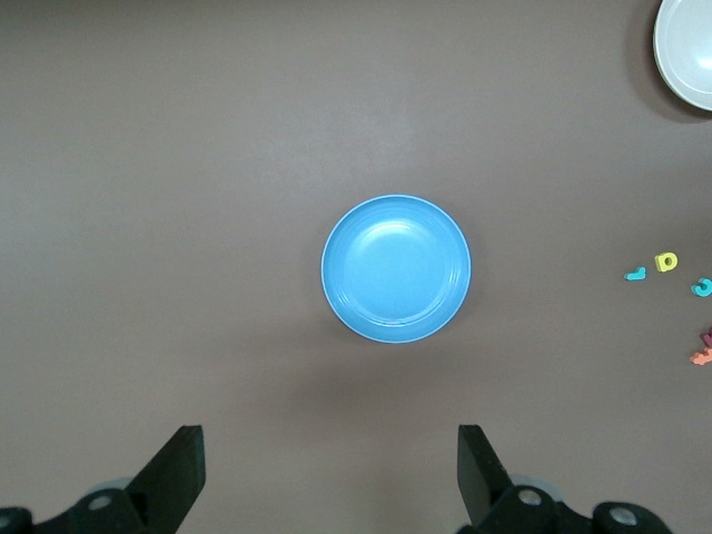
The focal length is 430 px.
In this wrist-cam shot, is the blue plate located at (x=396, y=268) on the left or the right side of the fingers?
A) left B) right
B)
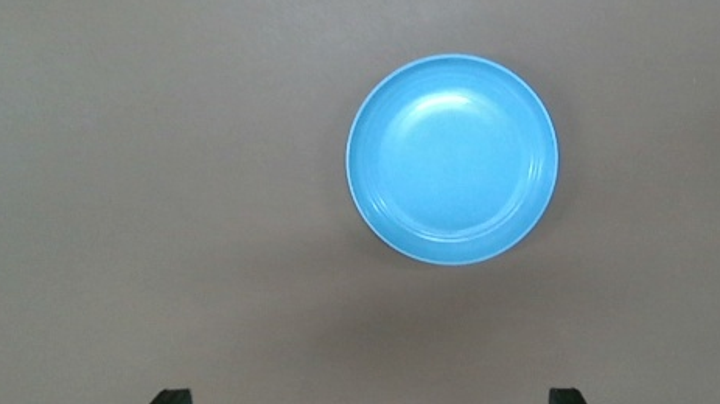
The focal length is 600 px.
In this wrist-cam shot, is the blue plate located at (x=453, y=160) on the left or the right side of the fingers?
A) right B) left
A)
